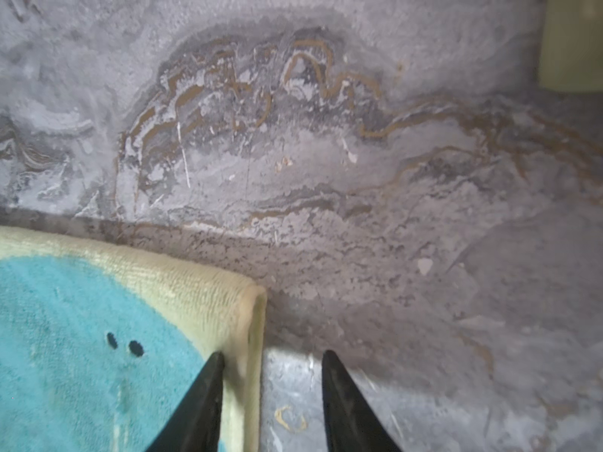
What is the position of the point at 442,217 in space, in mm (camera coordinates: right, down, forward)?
(50, -3, 98)

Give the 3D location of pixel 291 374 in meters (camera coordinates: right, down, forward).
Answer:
(-0.005, 0.061, 0.112)

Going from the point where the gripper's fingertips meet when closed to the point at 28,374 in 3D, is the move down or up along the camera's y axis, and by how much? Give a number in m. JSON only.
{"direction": "down", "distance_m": 0.028}

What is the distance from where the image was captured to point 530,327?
99 millimetres

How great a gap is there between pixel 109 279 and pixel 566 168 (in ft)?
0.57

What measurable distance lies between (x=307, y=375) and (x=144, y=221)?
9.9 centimetres

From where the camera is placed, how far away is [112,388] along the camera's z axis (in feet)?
0.38

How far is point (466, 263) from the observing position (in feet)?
0.32

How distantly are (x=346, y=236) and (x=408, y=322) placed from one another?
0.04 m

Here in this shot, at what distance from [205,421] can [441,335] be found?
0.09 m

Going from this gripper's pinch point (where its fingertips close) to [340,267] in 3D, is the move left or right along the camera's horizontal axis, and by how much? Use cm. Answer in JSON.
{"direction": "right", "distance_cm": 2.7}

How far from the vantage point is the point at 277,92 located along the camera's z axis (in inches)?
3.90

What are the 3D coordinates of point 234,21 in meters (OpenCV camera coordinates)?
(-0.027, -0.077, 0.098)

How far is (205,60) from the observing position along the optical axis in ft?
0.33

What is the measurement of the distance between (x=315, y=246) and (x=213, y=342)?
53mm

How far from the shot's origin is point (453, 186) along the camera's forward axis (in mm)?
96

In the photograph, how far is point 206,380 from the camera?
7.2 centimetres

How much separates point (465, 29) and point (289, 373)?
13.8cm

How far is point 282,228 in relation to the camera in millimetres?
105

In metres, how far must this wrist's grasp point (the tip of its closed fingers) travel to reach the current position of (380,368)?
0.04

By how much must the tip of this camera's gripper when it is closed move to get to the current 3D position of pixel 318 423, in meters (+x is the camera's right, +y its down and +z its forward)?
(0.019, 0.032, 0.019)

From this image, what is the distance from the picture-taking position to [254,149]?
103 millimetres
